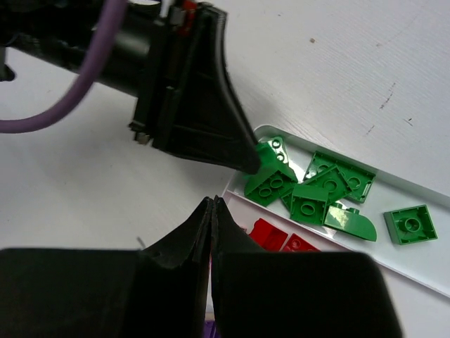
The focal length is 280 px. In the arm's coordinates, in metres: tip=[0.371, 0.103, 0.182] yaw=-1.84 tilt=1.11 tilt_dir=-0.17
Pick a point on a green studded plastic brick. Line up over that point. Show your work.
Green studded plastic brick: pixel (410, 225)
Going straight down, the gripper lands at: (248, 218)
Offset right in the picture ≈ 0.155 m
Offset up in the picture ≈ -0.008 m
Picture right, in the arm's axes = (cos(yaw), sin(yaw)) = (cos(-1.84), sin(-1.84)) = (-0.266, -0.964)
Picture up, in the arm's axes = (-sin(yaw), cos(yaw)) = (0.964, -0.266)
Move = offset right × picture right + offset up × picture up = 0.155 × (-0.266, -0.964) + (-0.008) × (0.964, -0.266) = (-0.049, -0.147) m
New position = tip + move = (0.371, 0.103) + (-0.049, -0.147) = (0.322, -0.044) m
Length of the move = √((-0.049)² + (-0.147)²) = 0.155 m
Lined up before moving (within 0.02 m)? 0.155 ≥ 0.02, so no
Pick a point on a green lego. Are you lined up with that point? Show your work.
Green lego: pixel (330, 179)
Going straight down, the gripper lands at: (248, 218)
Offset right in the picture ≈ 0.085 m
Offset up in the picture ≈ 0.038 m
Picture right, in the arm's axes = (cos(yaw), sin(yaw)) = (cos(-1.84), sin(-1.84)) = (-0.266, -0.964)
Picture up, in the arm's axes = (-sin(yaw), cos(yaw)) = (0.964, -0.266)
Move = offset right × picture right + offset up × picture up = 0.085 × (-0.266, -0.964) + 0.038 × (0.964, -0.266) = (0.014, -0.092) m
New position = tip + move = (0.371, 0.103) + (0.014, -0.092) = (0.385, 0.011) m
Length of the move = √(0.014² + (-0.092)²) = 0.093 m
Lined up (within 0.02 m)? 0.093 ≥ 0.02, so no
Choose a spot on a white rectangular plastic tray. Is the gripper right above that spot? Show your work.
White rectangular plastic tray: pixel (422, 262)
Going straight down, the gripper lands at: (248, 218)
Offset right in the picture ≈ 0.168 m
Offset up in the picture ≈ -0.043 m
Picture right, in the arm's axes = (cos(yaw), sin(yaw)) = (cos(-1.84), sin(-1.84)) = (-0.266, -0.964)
Picture up, in the arm's axes = (-sin(yaw), cos(yaw)) = (0.964, -0.266)
Move = offset right × picture right + offset up × picture up = 0.168 × (-0.266, -0.964) + (-0.043) × (0.964, -0.266) = (-0.086, -0.151) m
New position = tip + move = (0.371, 0.103) + (-0.086, -0.151) = (0.285, -0.048) m
Length of the move = √((-0.086)² + (-0.151)²) = 0.174 m
Lined up (within 0.02 m)? 0.174 ≥ 0.02, so no
